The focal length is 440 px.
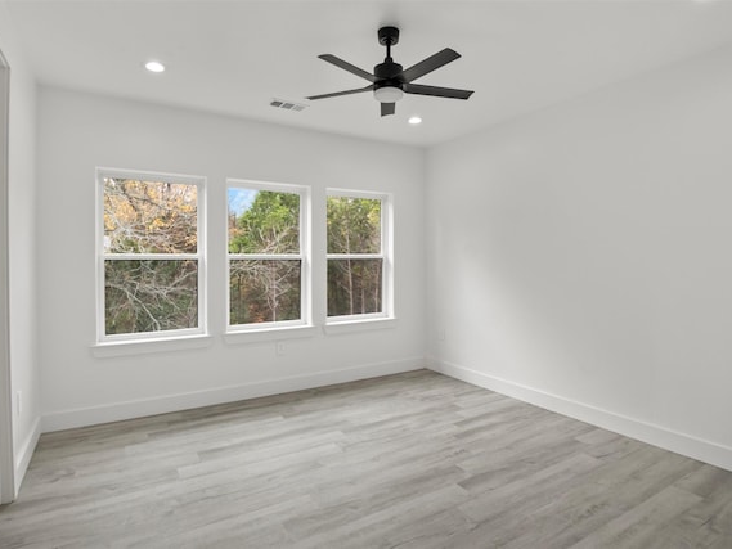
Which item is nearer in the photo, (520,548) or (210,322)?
(520,548)

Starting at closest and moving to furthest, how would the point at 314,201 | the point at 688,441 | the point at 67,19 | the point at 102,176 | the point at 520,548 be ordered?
1. the point at 520,548
2. the point at 67,19
3. the point at 688,441
4. the point at 102,176
5. the point at 314,201

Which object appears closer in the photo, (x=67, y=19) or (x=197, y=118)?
(x=67, y=19)

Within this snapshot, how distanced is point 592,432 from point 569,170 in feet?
7.04

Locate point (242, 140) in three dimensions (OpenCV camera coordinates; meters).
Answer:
(-1.17, -1.27, 4.18)

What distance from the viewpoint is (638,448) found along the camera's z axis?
3.19 meters

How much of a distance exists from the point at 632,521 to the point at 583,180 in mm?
2508

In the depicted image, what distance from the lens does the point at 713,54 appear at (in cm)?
291

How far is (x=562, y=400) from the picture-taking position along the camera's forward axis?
3858 mm

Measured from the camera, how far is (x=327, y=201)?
4.86 meters

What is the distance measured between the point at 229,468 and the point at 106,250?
217 centimetres

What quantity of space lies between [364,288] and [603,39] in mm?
3248

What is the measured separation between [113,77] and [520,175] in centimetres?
350

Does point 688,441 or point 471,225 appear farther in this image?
point 471,225

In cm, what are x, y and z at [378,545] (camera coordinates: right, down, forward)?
(6, 128, 209)

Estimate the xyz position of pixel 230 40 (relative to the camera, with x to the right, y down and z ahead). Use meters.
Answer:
(-0.84, -1.45, 2.73)

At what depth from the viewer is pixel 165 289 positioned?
13.0 feet

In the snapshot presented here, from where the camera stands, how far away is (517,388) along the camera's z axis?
4.26 metres

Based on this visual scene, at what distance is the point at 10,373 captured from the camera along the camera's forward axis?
2.41 m

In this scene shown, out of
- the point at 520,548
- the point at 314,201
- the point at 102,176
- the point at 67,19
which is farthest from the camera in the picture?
the point at 314,201

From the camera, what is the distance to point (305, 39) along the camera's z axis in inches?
107

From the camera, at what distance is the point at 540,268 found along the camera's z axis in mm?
4052

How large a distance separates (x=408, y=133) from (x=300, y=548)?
3.89 metres
